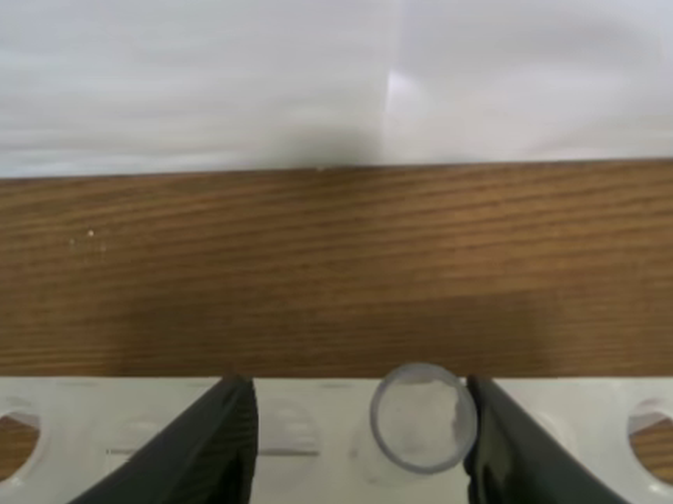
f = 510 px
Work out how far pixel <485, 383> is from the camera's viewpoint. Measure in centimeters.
8.9 cm
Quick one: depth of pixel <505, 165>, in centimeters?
27.5 cm
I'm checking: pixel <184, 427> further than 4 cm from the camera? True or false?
True
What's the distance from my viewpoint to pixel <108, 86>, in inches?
9.1 in
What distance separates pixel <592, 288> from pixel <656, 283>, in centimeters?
3.2 cm
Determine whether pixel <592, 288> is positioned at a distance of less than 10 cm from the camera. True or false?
False
